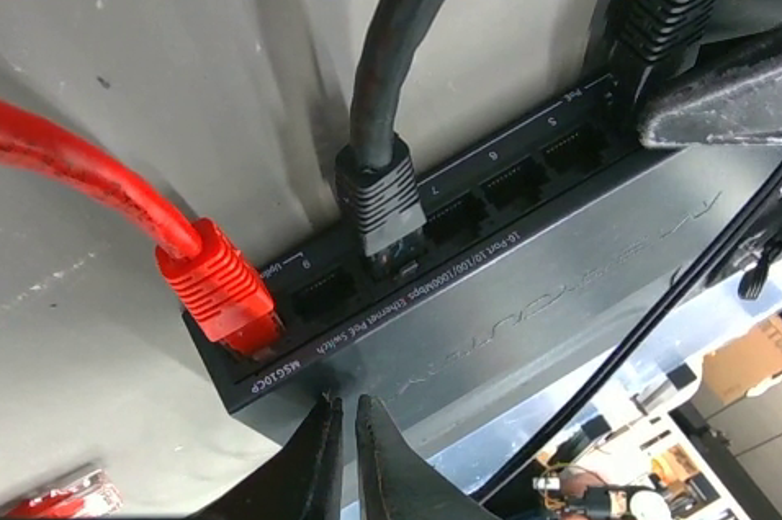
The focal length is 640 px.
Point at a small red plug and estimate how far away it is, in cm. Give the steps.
Pixel: (224, 295)
Edge pixels: (190, 314), (252, 269)
Span in the image = √((252 - 190)² + (314 - 269)²) = 77 px
True span ≈ 1.3 cm
Distance from the camera = focal length · true span / span in the image = 640 · 1.3 / 77 = 10.8 cm
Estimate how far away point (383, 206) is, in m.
0.104
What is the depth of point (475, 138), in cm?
13.1
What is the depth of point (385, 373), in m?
0.148
